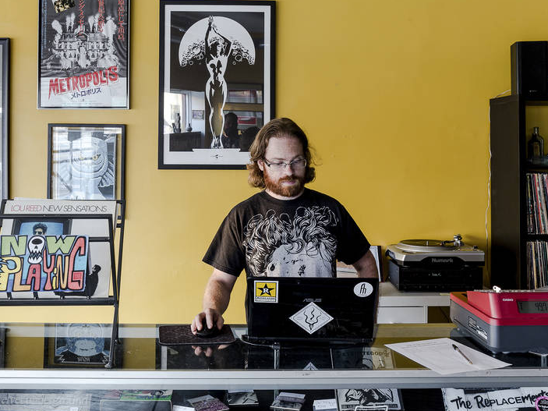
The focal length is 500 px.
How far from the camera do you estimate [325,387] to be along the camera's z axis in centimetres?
116

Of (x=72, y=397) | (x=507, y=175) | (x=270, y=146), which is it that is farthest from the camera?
(x=507, y=175)

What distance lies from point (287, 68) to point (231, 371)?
7.62 ft

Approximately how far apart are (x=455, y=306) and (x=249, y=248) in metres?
0.79

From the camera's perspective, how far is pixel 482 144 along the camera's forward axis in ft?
10.3

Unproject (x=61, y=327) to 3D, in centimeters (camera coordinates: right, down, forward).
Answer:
(-65, 38, 152)

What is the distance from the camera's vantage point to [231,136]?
3.09 m

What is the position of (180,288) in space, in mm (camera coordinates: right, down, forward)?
(-588, 519, 3127)

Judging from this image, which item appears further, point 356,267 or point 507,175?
point 507,175

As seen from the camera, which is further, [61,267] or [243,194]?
[243,194]

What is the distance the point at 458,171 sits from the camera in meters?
3.15

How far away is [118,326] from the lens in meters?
1.51

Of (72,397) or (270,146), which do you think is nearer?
(72,397)

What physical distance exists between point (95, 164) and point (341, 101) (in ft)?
5.16

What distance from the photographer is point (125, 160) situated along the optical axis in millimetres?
3071

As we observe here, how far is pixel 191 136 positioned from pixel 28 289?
1943 millimetres

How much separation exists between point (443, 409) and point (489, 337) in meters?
0.22

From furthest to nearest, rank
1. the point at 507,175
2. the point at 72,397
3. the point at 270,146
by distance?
the point at 507,175
the point at 270,146
the point at 72,397

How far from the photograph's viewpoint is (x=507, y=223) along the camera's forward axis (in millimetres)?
2968

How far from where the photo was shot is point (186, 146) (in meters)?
3.08

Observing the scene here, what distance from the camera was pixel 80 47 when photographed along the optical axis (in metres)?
3.07

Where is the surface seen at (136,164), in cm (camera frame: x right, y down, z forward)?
(-85, -25, 309)

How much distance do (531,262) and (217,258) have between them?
197 centimetres
